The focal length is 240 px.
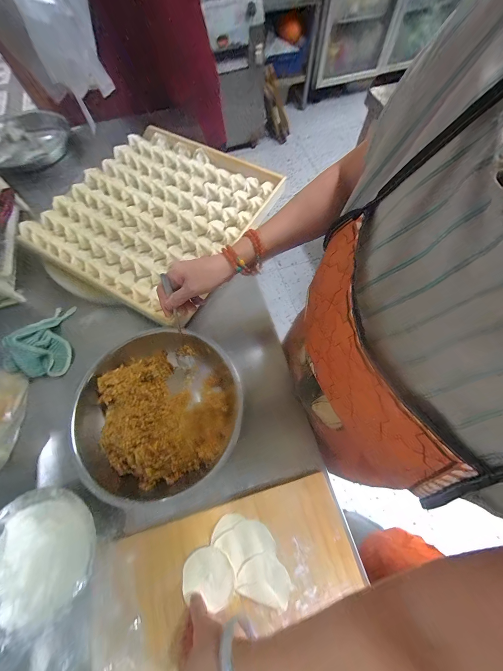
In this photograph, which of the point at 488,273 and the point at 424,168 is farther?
the point at 424,168

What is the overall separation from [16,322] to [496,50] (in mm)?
977

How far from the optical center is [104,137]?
0.94m

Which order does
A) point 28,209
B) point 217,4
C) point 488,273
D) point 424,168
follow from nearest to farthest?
point 488,273 → point 424,168 → point 28,209 → point 217,4

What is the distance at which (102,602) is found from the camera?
34.8cm

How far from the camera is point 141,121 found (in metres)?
1.00

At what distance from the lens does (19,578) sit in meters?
0.37

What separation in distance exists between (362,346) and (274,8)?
267.1cm

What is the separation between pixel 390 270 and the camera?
0.19m

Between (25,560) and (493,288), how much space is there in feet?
2.22

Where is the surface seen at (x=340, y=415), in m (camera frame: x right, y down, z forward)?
(0.093, 0.083, 0.251)

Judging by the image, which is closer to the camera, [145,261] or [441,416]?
[441,416]

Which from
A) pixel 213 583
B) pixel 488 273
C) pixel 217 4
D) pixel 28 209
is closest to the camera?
pixel 488 273

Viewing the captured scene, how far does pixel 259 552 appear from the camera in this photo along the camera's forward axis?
38.4cm

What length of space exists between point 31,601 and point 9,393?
1.111ft

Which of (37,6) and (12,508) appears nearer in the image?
(12,508)

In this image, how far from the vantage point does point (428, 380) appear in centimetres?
15.8

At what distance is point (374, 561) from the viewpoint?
1.935 feet

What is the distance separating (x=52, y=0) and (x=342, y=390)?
1.01 meters

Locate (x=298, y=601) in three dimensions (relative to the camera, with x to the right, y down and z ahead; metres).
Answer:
(0.070, 0.398, 0.360)

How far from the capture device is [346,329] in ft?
0.66

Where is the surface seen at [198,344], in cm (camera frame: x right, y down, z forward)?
(-10.3, 1.8, 46.9)

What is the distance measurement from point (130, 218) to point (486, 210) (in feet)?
2.18
